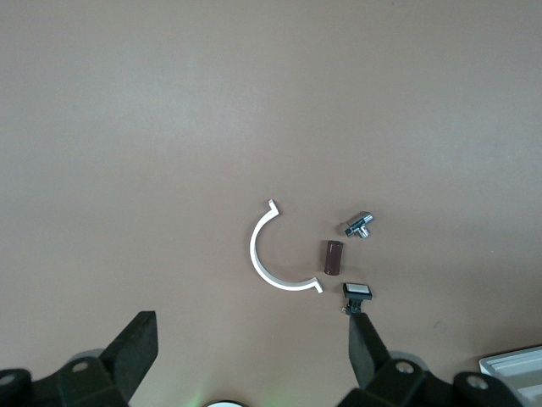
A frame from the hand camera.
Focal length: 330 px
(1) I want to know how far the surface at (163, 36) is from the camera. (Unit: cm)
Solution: Relative to the camera, the surface at (163, 36) sits at a depth of 58.7 centimeters.
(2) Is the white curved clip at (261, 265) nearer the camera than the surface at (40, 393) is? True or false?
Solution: False
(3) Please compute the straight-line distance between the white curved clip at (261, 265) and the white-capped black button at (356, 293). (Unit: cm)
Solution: Measured point to point, the white curved clip at (261, 265) and the white-capped black button at (356, 293) are 18.6 centimeters apart.
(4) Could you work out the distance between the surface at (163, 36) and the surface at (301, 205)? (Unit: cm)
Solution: A straight line from the surface at (163, 36) to the surface at (301, 205) would be 39.6 centimeters long.
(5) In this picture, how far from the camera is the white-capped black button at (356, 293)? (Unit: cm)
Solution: The distance from the camera to the white-capped black button at (356, 293) is 61.5 centimeters.
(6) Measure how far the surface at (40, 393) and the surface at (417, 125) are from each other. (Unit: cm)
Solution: The surface at (417, 125) lies at a distance from the surface at (40, 393) of about 62.8 centimeters.
